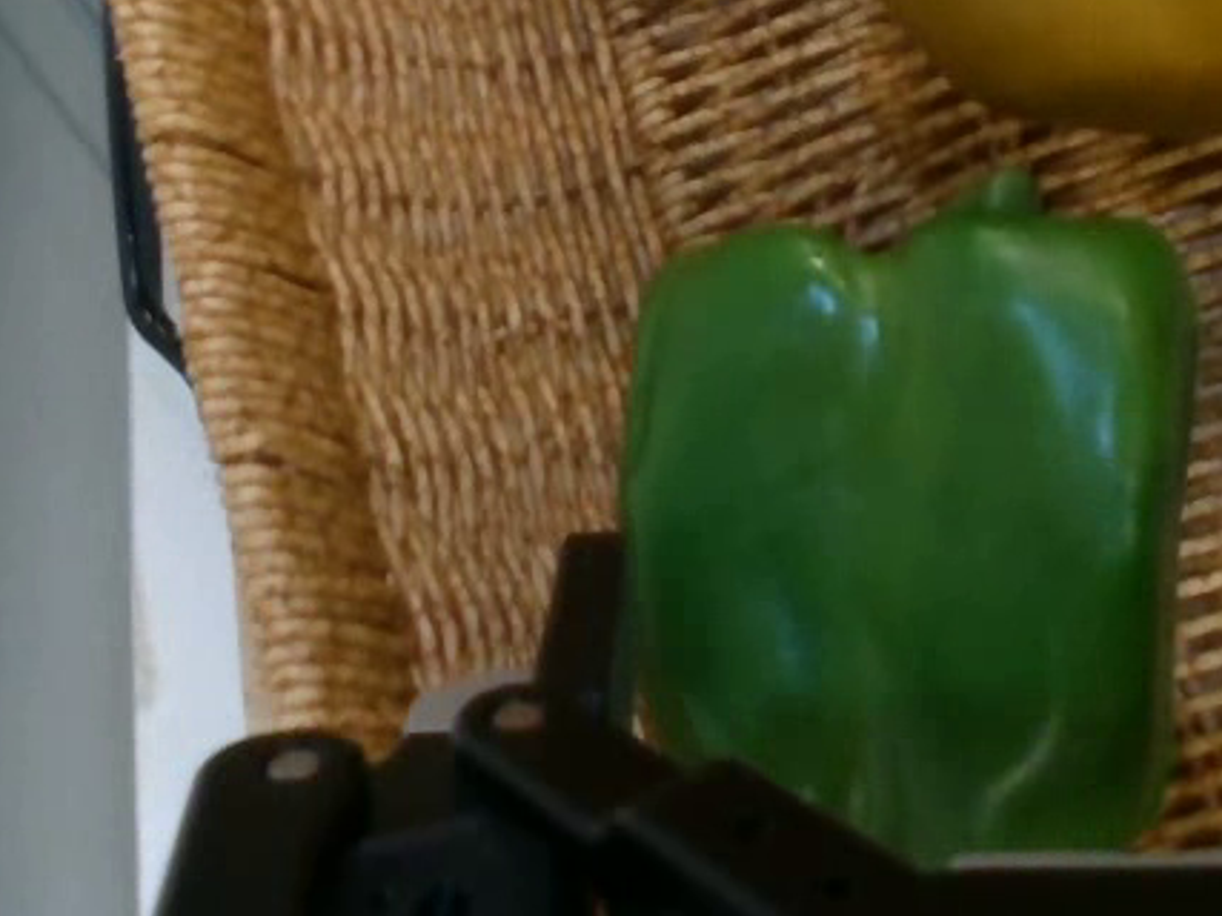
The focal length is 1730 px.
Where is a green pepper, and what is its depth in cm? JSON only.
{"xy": [902, 479], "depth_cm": 19.6}
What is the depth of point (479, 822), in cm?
12.4
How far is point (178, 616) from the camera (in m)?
0.313
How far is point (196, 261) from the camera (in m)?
0.221
